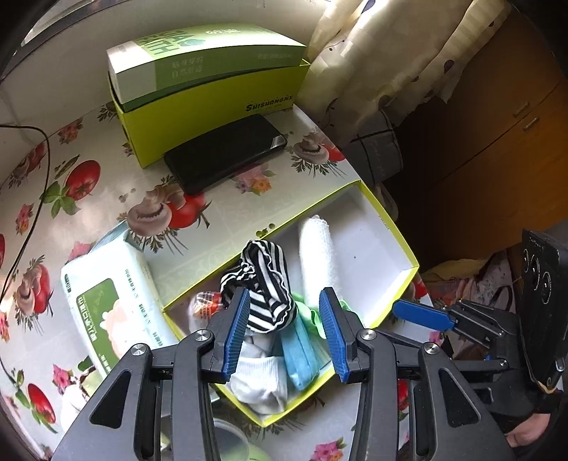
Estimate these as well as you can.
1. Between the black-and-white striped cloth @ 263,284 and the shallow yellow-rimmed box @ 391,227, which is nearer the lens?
the black-and-white striped cloth
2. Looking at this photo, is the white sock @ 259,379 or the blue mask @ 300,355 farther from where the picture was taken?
the blue mask
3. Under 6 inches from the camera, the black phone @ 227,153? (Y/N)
N
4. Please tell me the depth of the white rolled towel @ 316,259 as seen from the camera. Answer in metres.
approximately 0.23 metres
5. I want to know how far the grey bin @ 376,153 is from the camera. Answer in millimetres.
approximately 589 millimetres
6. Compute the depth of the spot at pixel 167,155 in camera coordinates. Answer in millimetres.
approximately 240 millimetres
